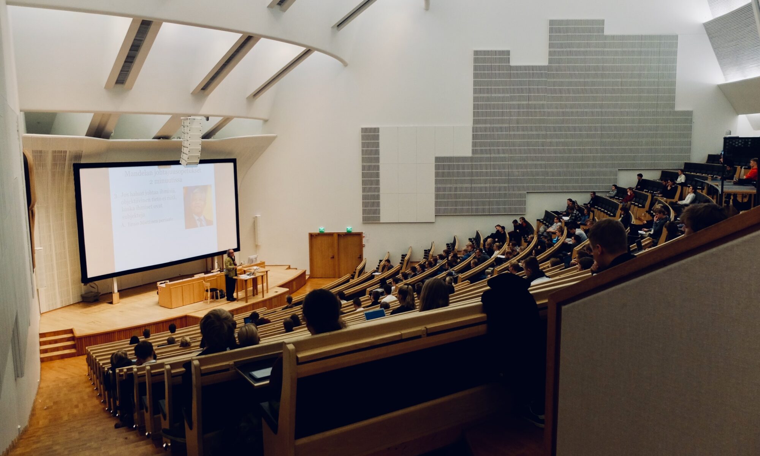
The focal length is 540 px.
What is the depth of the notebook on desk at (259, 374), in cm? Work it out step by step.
Endpoints: (248, 373), (272, 367)
Physical span: about 11.5 cm
Span in the image = sqrt((272 - 248)^2 + (373 - 367)^2) = 25 px
Distance from the camera = focal length * physical span / span in the image = 540 * 11.5 / 25 = 248.4 cm
